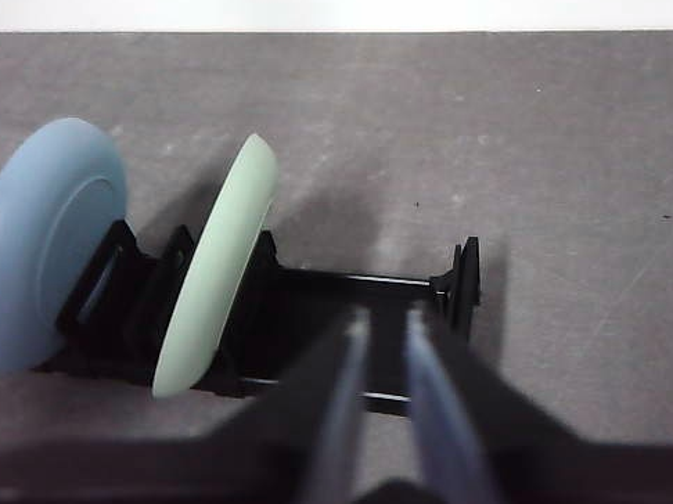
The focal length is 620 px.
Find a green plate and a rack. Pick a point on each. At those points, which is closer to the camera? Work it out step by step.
Green plate: pixel (219, 263), depth ~ 36.6 cm
Rack: pixel (351, 285), depth ~ 53.5 cm
Comparison: 36.6 < 53.5
Answer: green plate
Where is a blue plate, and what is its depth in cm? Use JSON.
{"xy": [39, 244], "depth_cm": 41.5}
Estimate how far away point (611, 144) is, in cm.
62.9
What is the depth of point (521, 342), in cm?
49.8
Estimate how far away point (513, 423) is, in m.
0.084
